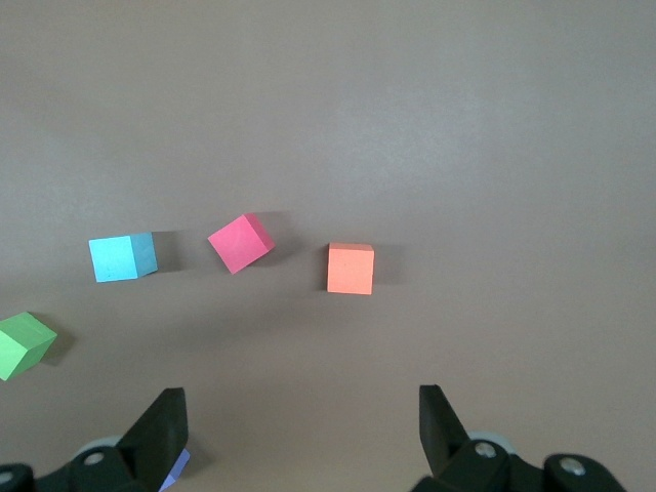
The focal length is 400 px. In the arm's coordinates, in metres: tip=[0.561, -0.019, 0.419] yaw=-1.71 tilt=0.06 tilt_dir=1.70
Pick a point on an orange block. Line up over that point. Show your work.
Orange block: pixel (350, 260)
Spot straight below the gripper: (334, 257)
Gap right in the image ≈ 0.020 m
Gap up in the image ≈ -0.004 m
Image right, in the arm's axes = (cos(yaw), sin(yaw)) = (cos(-1.71), sin(-1.71)) = (-0.139, -0.990)
Image up, in the arm's axes = (-sin(yaw), cos(yaw)) = (0.990, -0.139)
Move = gap right × image right + gap up × image up = 0.020 × (-0.139, -0.990) + (-0.004) × (0.990, -0.139) = (-0.007, -0.019) m
New position = tip + move = (0.561, -0.019) + (-0.007, -0.019) = (0.554, -0.038) m
Distance to move = √((-0.007)² + (-0.019)²) = 0.02025 m
Lined up before moving (within 0.02 m)? 0.02025 ≥ 0.02, so no
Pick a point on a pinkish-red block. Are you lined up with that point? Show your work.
Pinkish-red block: pixel (242, 241)
Spot straight below the gripper: (334, 257)
Gap right in the image ≈ -0.120 m
Gap up in the image ≈ 0.022 m
Image right, in the arm's axes = (cos(yaw), sin(yaw)) = (cos(-1.71), sin(-1.71)) = (-0.139, -0.990)
Image up, in the arm's axes = (-sin(yaw), cos(yaw)) = (0.990, -0.139)
Move = gap right × image right + gap up × image up = -0.120 × (-0.139, -0.990) + 0.022 × (0.990, -0.139) = (0.038, 0.116) m
New position = tip + move = (0.561, -0.019) + (0.038, 0.116) = (0.599, 0.097) m
Distance to move = √(0.038² + 0.116²) = 0.122 m
Lined up (within 0.02 m)? 0.122 ≥ 0.02, so no
